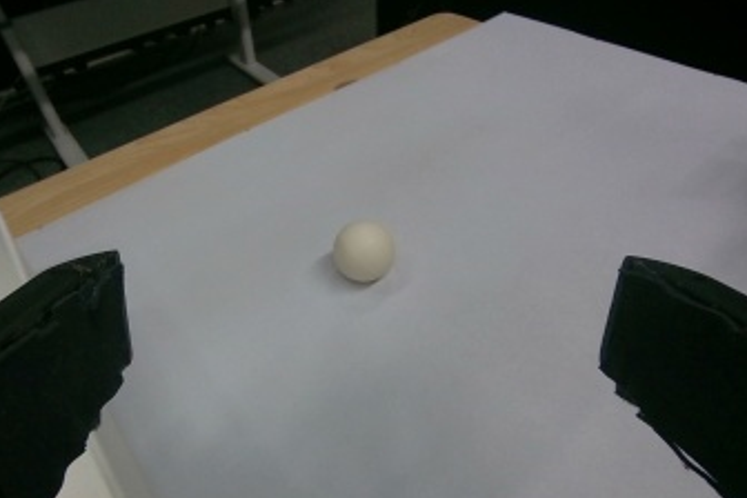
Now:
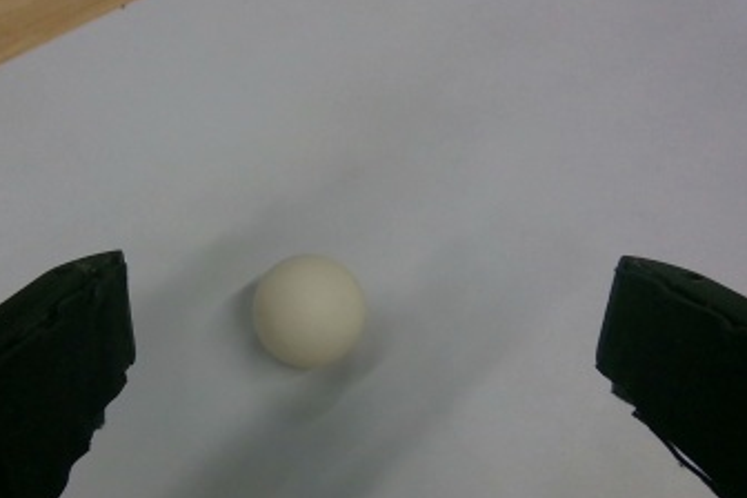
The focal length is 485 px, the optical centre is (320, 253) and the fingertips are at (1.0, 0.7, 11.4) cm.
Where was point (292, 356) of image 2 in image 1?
[350, 271]
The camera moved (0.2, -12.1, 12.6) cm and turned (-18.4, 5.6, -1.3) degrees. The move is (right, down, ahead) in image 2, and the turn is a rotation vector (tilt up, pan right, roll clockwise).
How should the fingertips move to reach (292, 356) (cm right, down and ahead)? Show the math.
In image 1: (350, 271)
Lens distortion: small
Without the rotation = (350, 271) rotated by (18.4, -5.6, 1.3) degrees = (304, 112)
Disparity in y = 112 - 356 = -244 px
Pixels from centre = 112 - 253 = -141 px
Depth = (focal length * move down - pixels from centre * move ahead) / disparity = (485 * (-12.1) - (-141) * 12.6) / (-244) = (-5868.5 - (-1776.6)) / (-244) = -4091.9 / (-244) = 16.8 cm
Right of the camera = (x - centre x) * depth / focal length = (292 - 320) * 16.8 / 485 = -1.0 cm
Down from the camera = (y - centre y) * depth / focal length = (356 - 253) * 16.8 / 485 = 3.6 cm
Offset = (right, down, depth) - fingertips = (-1.0, 3.6, 16.8) - (1.0, 0.7, 11.4) = (-2.0, 2.9, 5.4) cm
Would closing now pinch that exact spot? no
